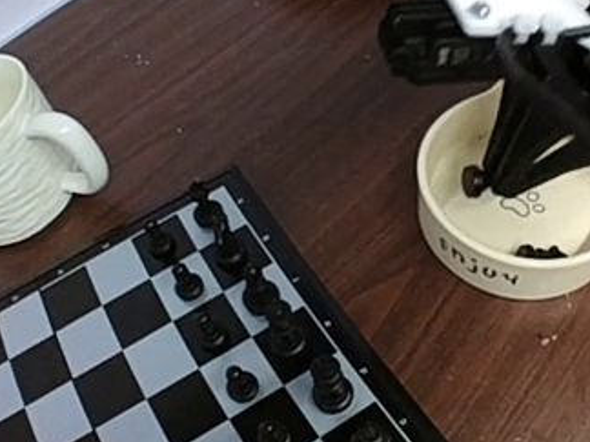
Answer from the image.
Estimate the real-world distance between the spot at (x=117, y=377) and the spot at (x=436, y=351). (Unit: mm) -> 166 mm
Who's closer to the camera, the spot at (x=161, y=441) or the spot at (x=110, y=144)? -> the spot at (x=161, y=441)
distance from camera to the spot at (x=457, y=413) (mm)? -> 287 mm
Depth-wise, the spot at (x=323, y=333) or the spot at (x=385, y=140): which comes first? -> the spot at (x=323, y=333)
How far is the spot at (x=117, y=377) from me, looking through this camera (mm)? -> 306 mm
How far off is the spot at (x=161, y=441) from the spot at (x=323, y=333) (mm)? -> 98 mm
Say the depth of the spot at (x=436, y=351). (Unit: mm) -> 307 mm
